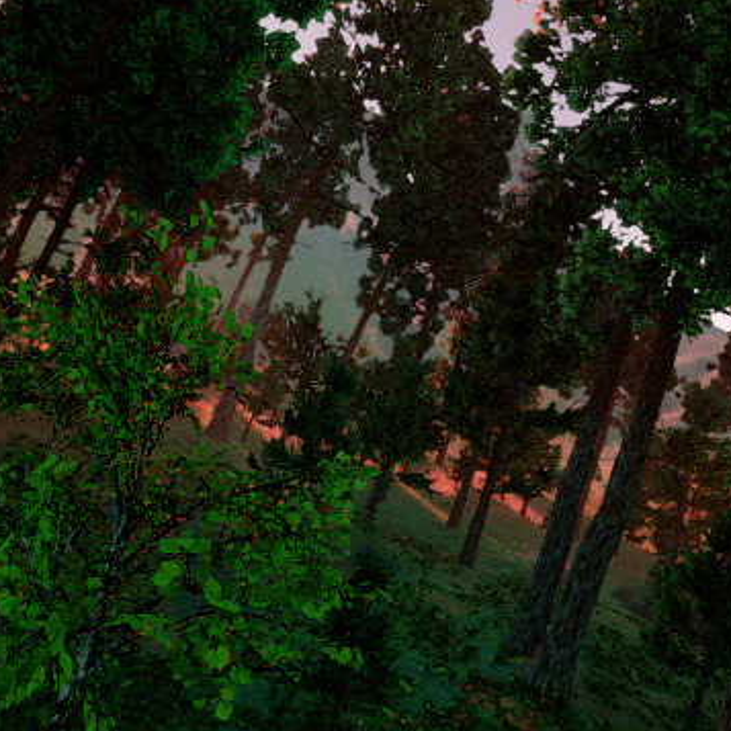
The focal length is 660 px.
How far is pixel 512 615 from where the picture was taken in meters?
26.1

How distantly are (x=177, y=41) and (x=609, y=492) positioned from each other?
15.8m

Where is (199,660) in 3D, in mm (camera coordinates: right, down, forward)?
(-1514, 2536, 6179)

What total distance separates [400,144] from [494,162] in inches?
454

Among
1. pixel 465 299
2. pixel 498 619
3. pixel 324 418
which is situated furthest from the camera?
pixel 465 299

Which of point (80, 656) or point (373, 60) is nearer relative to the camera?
point (80, 656)

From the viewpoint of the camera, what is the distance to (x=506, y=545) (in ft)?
158

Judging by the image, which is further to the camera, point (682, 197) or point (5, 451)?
point (5, 451)

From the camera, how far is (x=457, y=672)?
66.0 ft

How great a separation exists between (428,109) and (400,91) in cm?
213

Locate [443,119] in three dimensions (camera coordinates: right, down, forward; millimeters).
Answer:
(6104, -19856, 50830)

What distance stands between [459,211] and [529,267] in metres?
7.57

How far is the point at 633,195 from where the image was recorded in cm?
1880

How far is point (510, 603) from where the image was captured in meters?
27.6

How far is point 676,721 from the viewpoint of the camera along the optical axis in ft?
73.9

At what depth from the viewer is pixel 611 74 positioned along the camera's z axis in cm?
1914

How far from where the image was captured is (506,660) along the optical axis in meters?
20.7

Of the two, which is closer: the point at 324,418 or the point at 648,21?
the point at 648,21

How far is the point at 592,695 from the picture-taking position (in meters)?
20.4

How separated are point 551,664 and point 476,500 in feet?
135

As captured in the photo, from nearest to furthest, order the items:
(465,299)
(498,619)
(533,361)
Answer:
(498,619) → (533,361) → (465,299)

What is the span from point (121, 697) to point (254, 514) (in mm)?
12462

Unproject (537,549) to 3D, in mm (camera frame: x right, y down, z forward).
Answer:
(11566, 12166, 50494)
